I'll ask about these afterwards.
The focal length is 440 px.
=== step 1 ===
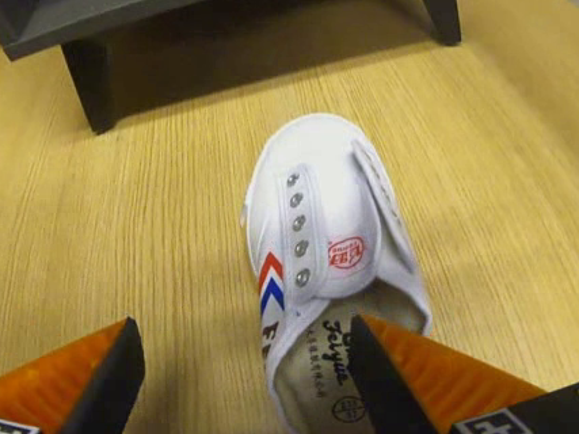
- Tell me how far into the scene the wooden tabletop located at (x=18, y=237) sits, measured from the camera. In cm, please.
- 33 centimetres
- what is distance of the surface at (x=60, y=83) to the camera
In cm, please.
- 45 centimetres
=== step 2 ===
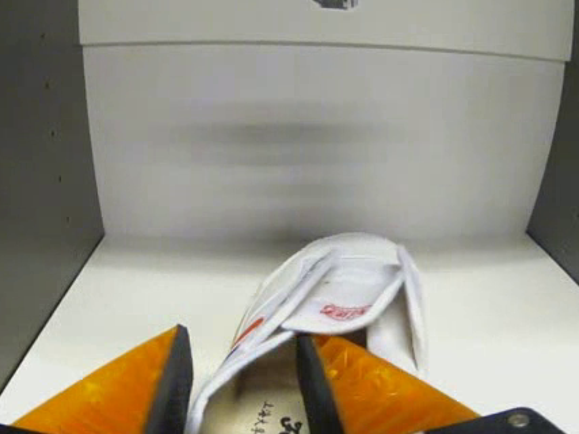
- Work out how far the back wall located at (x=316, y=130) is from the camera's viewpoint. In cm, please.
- 30 centimetres
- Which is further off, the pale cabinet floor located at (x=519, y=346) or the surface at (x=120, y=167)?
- The surface at (x=120, y=167)
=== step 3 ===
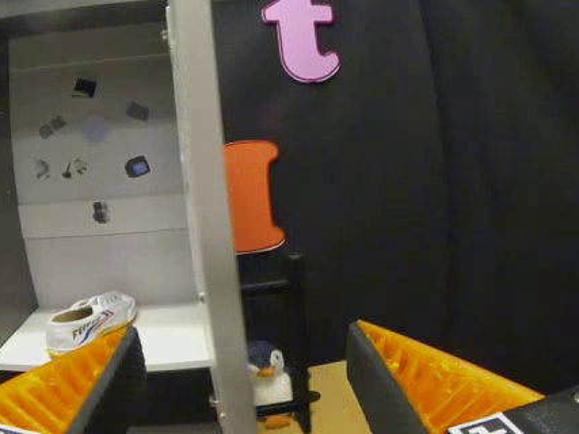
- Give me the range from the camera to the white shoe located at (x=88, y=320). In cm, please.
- 61 centimetres
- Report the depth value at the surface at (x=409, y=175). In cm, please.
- 114 centimetres
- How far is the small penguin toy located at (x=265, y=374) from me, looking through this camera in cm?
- 80 centimetres
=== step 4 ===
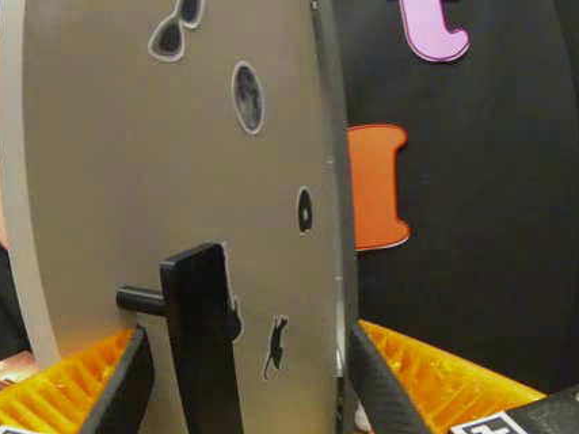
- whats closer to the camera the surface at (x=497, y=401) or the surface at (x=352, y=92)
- The surface at (x=497, y=401)
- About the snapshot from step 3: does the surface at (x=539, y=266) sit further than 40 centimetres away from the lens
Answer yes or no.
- Yes
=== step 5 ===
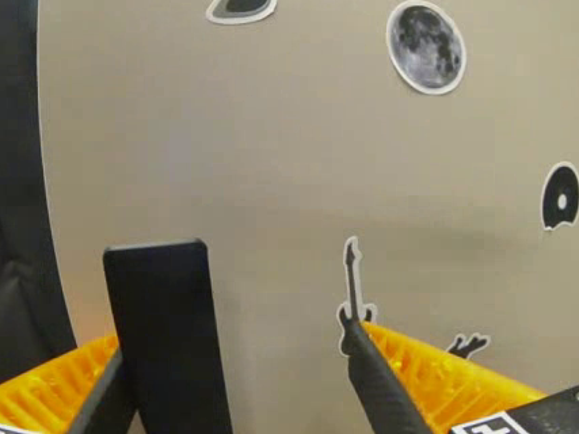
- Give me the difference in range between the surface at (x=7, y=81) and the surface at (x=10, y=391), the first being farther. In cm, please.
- 90 centimetres
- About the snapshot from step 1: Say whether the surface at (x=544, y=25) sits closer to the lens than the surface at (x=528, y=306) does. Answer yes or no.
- No
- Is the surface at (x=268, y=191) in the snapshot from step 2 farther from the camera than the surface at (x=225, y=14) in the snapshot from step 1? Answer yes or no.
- No
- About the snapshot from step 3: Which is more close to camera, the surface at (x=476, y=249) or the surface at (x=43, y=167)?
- The surface at (x=43, y=167)
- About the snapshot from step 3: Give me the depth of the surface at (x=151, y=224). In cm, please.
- 84 centimetres
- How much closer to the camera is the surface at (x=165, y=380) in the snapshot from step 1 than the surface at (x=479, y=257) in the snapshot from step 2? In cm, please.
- 8 centimetres
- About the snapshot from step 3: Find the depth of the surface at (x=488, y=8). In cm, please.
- 98 centimetres
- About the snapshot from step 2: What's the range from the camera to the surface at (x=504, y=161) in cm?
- 32 centimetres
